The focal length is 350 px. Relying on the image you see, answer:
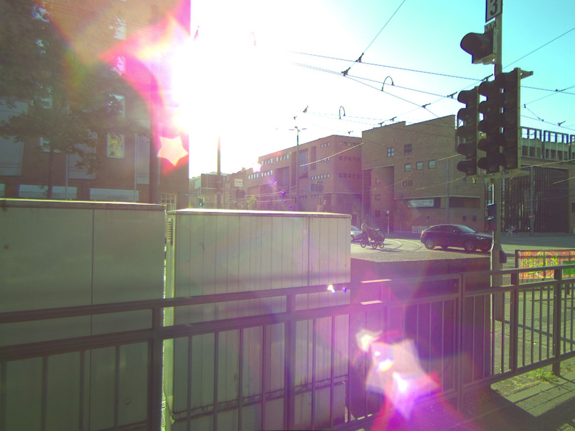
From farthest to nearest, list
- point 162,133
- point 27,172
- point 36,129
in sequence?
point 162,133, point 27,172, point 36,129

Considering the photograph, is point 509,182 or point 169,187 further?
point 509,182

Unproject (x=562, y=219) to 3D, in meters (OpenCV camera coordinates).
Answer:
(58.14, 0.91, 72.94)

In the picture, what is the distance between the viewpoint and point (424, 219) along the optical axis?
2561 inches

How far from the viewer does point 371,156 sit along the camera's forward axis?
75012mm

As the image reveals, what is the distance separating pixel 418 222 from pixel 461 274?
58.4m

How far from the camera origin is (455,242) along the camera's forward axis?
67.9 ft

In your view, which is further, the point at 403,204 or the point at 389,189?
the point at 389,189

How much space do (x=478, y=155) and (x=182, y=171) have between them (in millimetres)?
25196

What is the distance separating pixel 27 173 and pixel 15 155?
185 inches

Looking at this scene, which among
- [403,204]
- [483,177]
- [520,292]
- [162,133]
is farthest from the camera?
[403,204]

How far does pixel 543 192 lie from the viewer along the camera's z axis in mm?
65635

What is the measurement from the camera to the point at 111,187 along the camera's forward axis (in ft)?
84.2

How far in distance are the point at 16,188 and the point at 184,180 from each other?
10445mm

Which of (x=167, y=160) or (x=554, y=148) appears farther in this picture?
(x=554, y=148)

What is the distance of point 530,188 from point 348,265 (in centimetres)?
6783

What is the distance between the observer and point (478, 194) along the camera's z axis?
209 ft

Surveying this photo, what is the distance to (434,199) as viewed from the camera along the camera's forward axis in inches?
2843

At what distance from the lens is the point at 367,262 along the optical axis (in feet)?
43.4

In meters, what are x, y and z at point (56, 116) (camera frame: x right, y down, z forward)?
(-9.31, -3.83, 14.58)

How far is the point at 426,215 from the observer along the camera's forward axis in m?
64.6

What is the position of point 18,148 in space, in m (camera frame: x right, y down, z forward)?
(-14.40, -3.44, 19.48)

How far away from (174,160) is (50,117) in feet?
47.1
